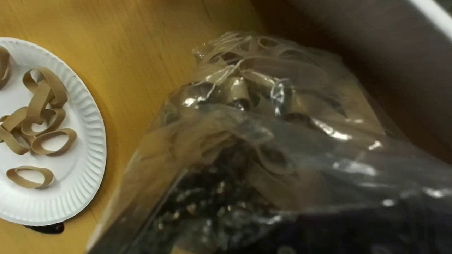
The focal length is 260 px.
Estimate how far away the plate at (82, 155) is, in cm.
30.9
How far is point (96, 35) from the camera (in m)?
0.28
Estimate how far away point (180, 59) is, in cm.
26.7
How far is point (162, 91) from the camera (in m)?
0.28
